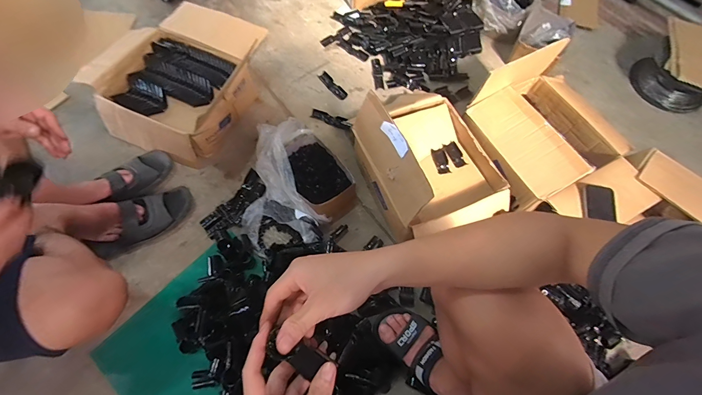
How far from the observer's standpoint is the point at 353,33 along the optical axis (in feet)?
3.83

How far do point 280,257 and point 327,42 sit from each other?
789 mm

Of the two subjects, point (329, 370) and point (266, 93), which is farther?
point (266, 93)

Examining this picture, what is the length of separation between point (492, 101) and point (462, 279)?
2.140 feet

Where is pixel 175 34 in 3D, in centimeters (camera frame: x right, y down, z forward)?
(-52.8, -49.0, 99.3)

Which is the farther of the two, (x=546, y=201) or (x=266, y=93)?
(x=266, y=93)

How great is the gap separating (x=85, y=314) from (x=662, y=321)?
2.169 ft

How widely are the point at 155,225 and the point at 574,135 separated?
1.16 meters

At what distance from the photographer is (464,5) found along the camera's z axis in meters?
1.18

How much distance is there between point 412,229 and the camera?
0.75 meters

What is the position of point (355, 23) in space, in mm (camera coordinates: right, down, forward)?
(16, -623, 1182)

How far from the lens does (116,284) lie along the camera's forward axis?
20.48 inches

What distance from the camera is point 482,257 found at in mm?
365

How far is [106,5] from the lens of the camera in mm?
1224

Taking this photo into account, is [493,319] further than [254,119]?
No

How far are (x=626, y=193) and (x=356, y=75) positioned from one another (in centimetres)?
81.6

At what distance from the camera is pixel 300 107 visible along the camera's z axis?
1.05 m

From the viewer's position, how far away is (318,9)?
1214mm

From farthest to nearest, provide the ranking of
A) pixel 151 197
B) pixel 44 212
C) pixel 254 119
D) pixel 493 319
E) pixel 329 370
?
pixel 254 119 → pixel 151 197 → pixel 44 212 → pixel 493 319 → pixel 329 370

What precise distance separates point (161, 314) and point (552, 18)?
1.46 metres

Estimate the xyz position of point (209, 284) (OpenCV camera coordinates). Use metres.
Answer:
(-0.331, 0.203, 0.769)

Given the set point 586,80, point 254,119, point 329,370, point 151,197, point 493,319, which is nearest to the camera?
point 329,370

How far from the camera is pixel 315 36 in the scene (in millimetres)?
1165
